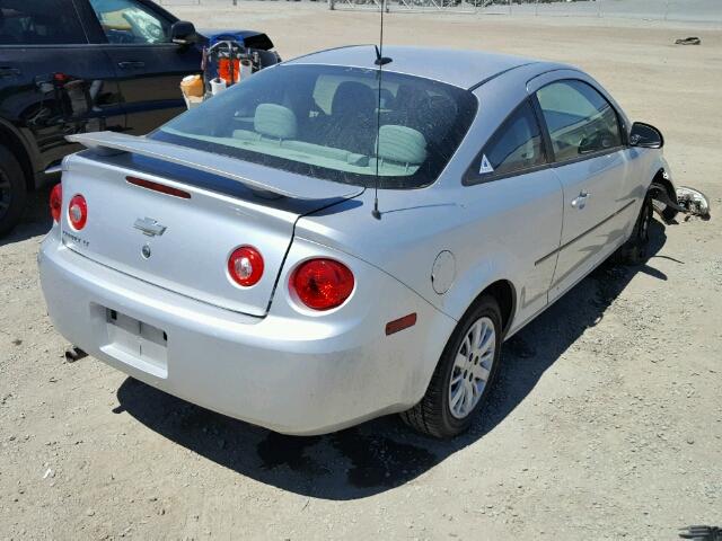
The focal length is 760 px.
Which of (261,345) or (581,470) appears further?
(581,470)

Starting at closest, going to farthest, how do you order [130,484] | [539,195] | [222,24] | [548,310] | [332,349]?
[332,349]
[130,484]
[539,195]
[548,310]
[222,24]

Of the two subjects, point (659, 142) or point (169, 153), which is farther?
point (659, 142)

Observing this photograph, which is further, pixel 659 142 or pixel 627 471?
pixel 659 142

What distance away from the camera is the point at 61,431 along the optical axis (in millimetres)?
3344

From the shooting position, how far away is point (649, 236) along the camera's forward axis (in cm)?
610

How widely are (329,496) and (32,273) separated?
292 centimetres

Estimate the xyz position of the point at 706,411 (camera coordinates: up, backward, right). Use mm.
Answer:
(-699, -3742, 1706)

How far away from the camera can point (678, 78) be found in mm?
15102

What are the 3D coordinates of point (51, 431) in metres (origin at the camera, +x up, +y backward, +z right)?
(-0.71, -3.34, -1.36)

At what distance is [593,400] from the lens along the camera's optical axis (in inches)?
149

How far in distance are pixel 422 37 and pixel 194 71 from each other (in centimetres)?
1762

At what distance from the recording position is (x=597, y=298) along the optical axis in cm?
504

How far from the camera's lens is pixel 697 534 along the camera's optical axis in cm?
288

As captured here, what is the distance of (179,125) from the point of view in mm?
3691

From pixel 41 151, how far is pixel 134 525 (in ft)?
11.8

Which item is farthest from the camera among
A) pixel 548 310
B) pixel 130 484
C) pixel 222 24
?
pixel 222 24

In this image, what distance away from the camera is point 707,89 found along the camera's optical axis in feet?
45.1

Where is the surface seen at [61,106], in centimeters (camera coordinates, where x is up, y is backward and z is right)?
(122, -563, -222)

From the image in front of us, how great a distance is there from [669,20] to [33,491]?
34.7 meters

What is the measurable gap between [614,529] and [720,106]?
35.6ft

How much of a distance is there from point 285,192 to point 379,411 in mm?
912

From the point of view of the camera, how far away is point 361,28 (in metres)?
26.8
